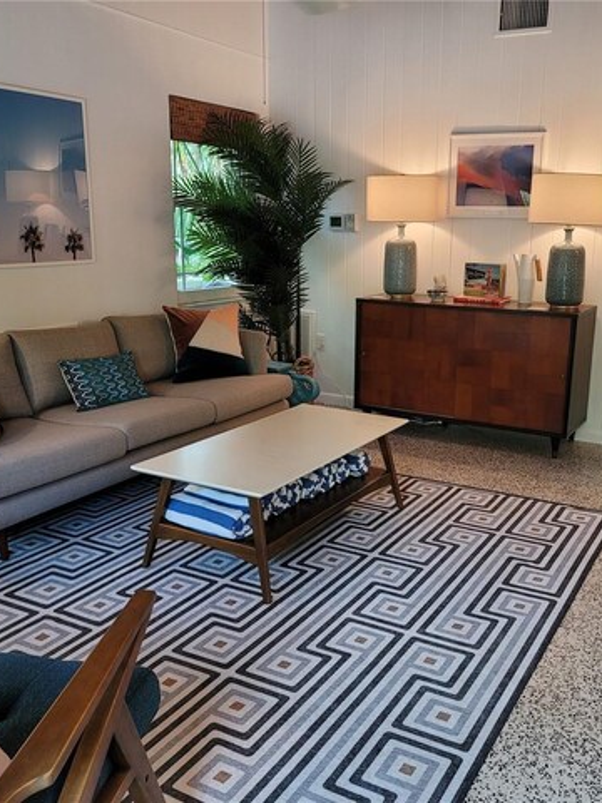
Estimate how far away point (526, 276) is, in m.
4.520
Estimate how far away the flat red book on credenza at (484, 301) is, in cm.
456.2
